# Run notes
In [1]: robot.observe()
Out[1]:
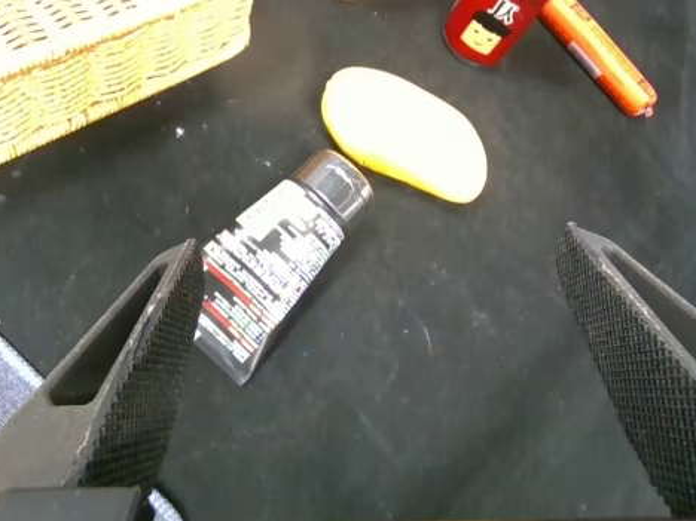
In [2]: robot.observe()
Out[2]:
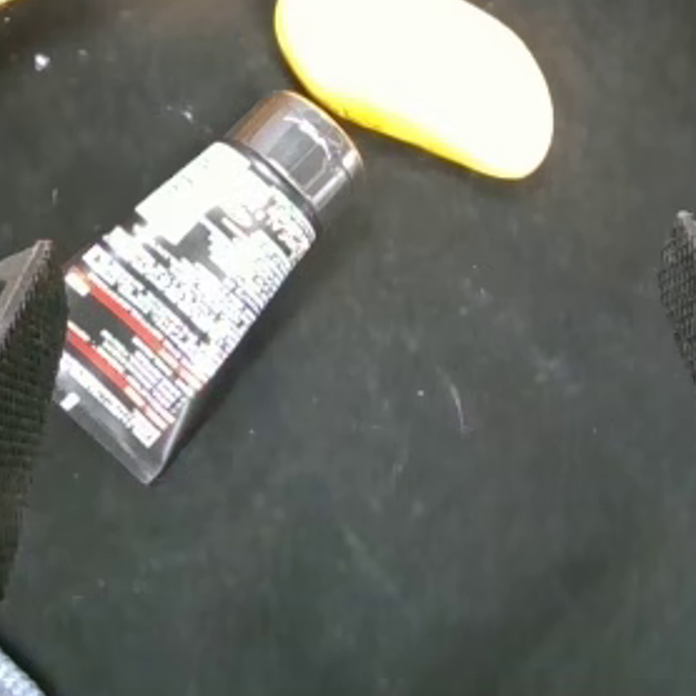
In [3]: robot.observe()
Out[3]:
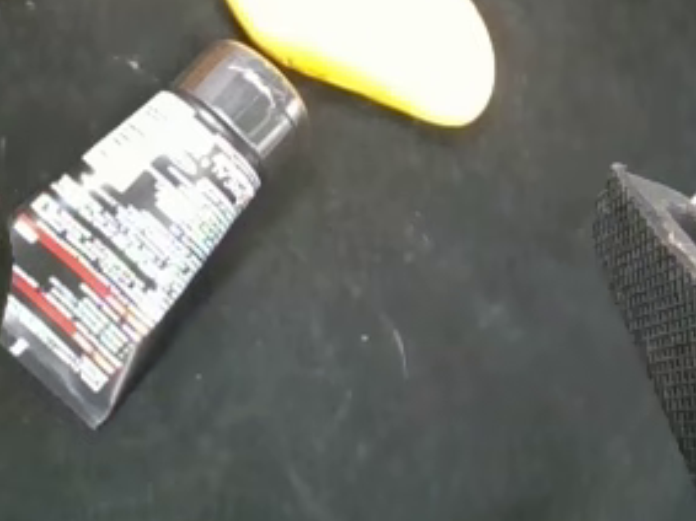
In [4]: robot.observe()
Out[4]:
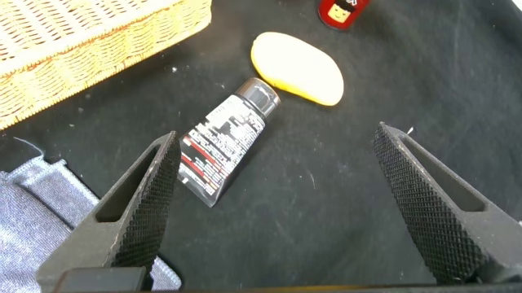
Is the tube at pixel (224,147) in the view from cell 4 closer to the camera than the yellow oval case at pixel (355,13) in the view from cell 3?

Yes

